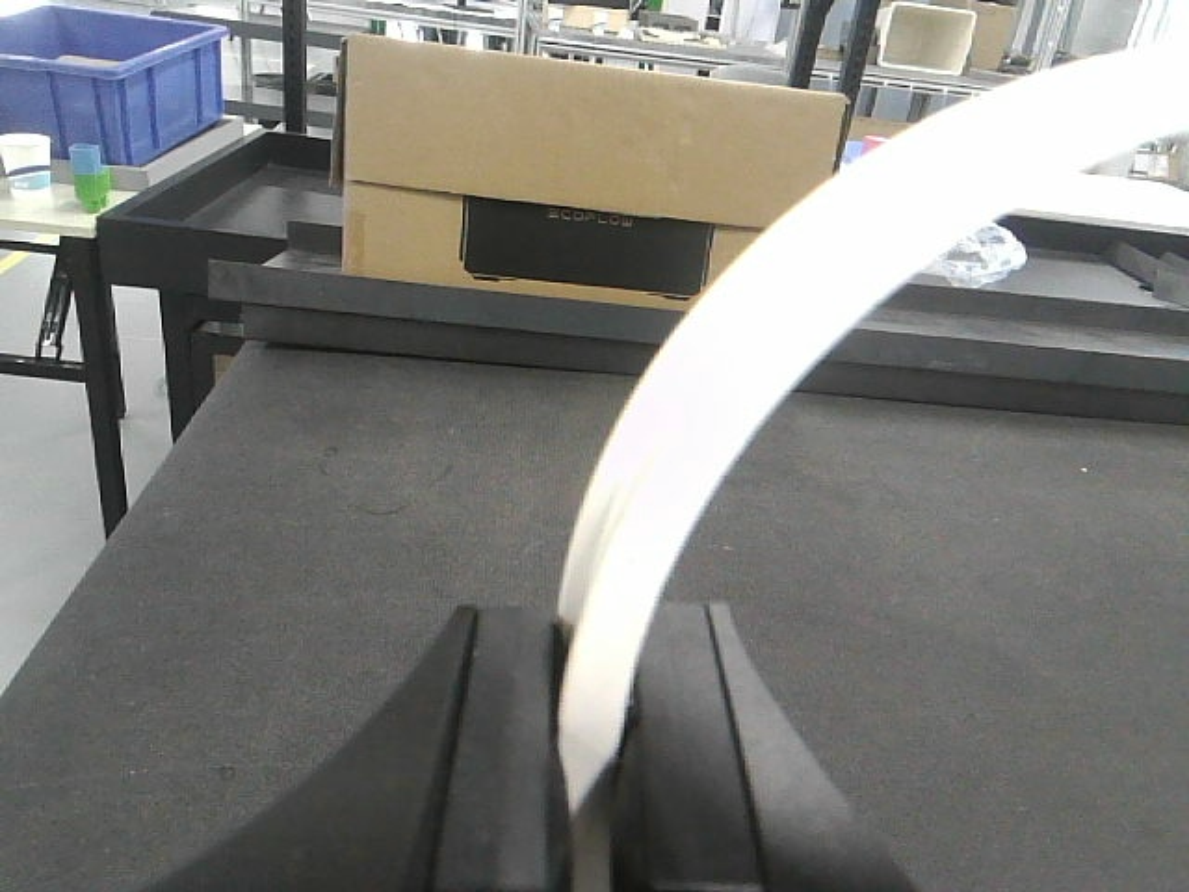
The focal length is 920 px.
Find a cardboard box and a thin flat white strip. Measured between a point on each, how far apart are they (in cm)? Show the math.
Cardboard box: at (574, 175), depth ~ 88.3 cm
Thin flat white strip: at (745, 354), depth ~ 8.5 cm
Difference in the image plane ~ 21.6 cm
Depth difference = 88.3 - 8.5 = 79.8 cm
Distance = sqrt(difference in the image plane**2 + depth difference**2) = sqrt(21.6**2 + 79.8**2) = 82.7 cm
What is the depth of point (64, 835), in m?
0.403
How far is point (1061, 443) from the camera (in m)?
0.918
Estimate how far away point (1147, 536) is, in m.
0.775
